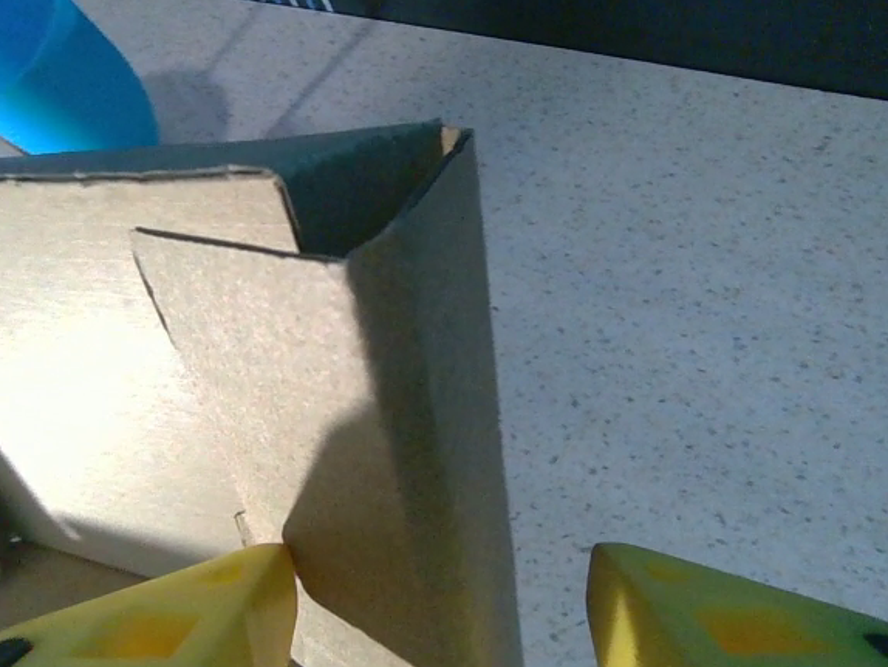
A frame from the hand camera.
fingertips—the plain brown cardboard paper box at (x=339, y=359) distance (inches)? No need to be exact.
roughly 2 in

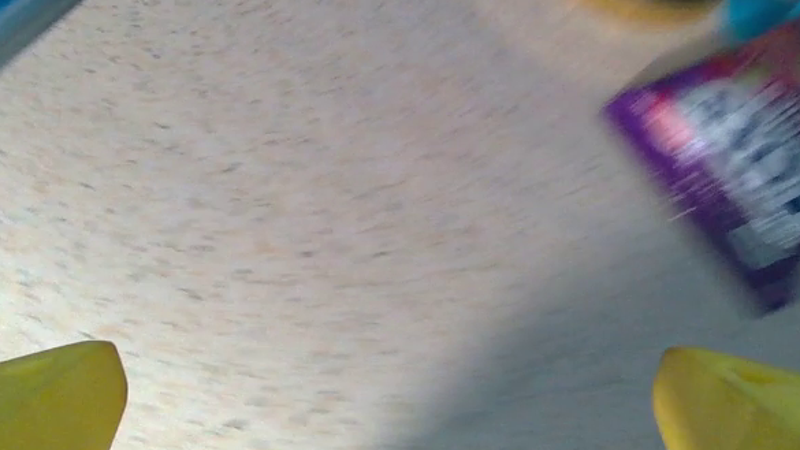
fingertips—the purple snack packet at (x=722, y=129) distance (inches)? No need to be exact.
roughly 10 in

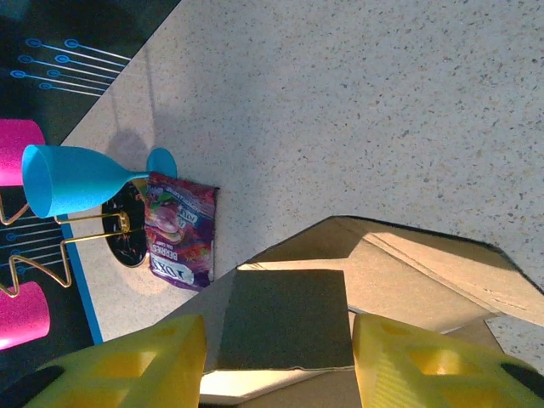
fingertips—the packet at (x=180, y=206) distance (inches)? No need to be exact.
roughly 14 in

